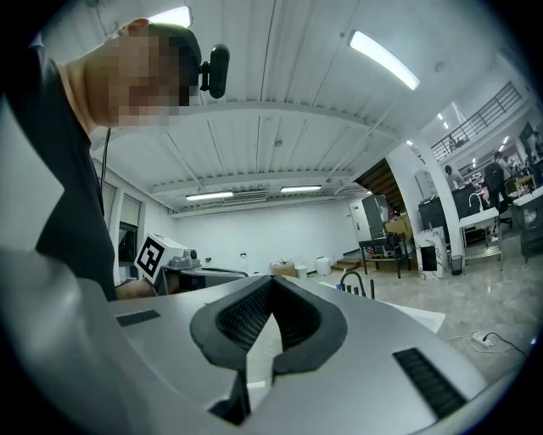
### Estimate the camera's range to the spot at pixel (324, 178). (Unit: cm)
330 centimetres

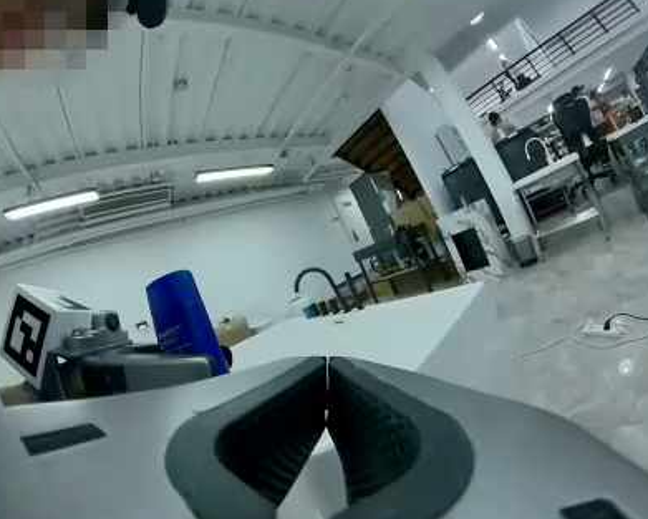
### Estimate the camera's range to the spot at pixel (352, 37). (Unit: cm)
209 centimetres

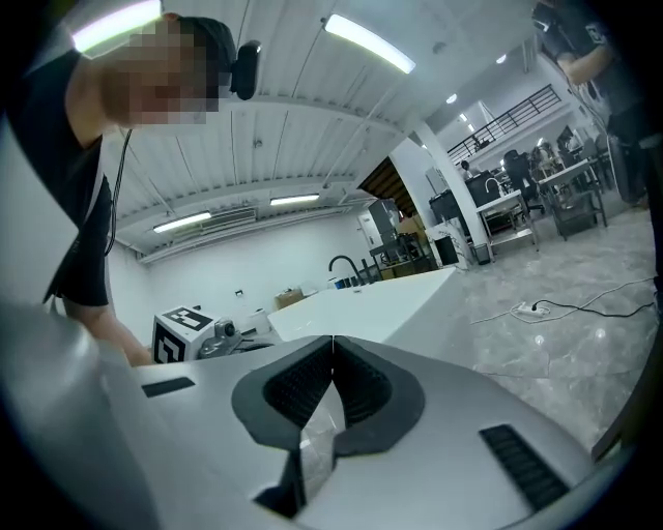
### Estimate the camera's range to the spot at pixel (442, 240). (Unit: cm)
212 centimetres

